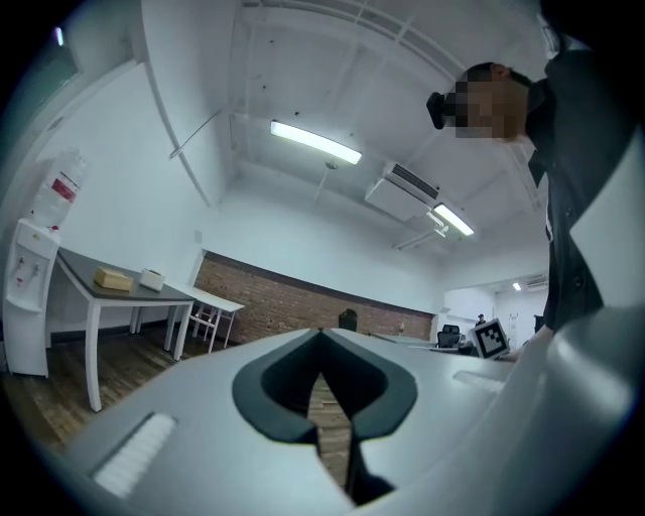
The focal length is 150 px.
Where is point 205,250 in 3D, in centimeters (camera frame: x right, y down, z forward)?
(-179.9, -11.9, 208.1)

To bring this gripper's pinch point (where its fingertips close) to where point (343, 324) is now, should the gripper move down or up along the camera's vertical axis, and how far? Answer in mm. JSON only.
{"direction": "down", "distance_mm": 879}

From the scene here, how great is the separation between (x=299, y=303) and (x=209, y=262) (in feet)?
5.29

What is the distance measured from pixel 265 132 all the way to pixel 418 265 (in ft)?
12.87

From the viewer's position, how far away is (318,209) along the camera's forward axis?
9.052 ft

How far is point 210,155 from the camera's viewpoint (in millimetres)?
1525

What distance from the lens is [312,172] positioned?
2.36 metres

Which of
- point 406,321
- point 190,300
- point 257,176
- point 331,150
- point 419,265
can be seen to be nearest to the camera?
point 190,300

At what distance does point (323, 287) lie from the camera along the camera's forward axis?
8.382ft

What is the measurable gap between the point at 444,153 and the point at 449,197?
2.856 feet

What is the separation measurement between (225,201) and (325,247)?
1915mm

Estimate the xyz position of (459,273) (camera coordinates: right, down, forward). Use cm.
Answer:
(316.3, 35.5, 274.3)

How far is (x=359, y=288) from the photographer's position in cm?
263.1

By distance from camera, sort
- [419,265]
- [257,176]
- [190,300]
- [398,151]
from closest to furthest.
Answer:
[190,300]
[398,151]
[257,176]
[419,265]

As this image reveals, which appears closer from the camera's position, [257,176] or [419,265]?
[257,176]

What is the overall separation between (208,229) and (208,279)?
0.80 metres

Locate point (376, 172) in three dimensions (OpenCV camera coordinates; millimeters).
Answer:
(890, -1333, 2124)

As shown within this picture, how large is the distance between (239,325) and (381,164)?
323.0 centimetres

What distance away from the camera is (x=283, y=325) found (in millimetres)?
2266

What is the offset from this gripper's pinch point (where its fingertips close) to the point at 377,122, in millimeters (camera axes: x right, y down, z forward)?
(722, -1761, 1367)

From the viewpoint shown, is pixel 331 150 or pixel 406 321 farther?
pixel 406 321

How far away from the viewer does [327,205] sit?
2.83m

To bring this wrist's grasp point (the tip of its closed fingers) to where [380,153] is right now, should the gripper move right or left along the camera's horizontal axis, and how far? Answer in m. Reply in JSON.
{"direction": "right", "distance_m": 0.849}

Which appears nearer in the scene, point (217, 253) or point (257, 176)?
point (217, 253)

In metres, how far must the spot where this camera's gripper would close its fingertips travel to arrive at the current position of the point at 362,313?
2.83

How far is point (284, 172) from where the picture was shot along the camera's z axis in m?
2.33

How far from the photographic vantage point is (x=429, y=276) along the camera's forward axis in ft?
10.52
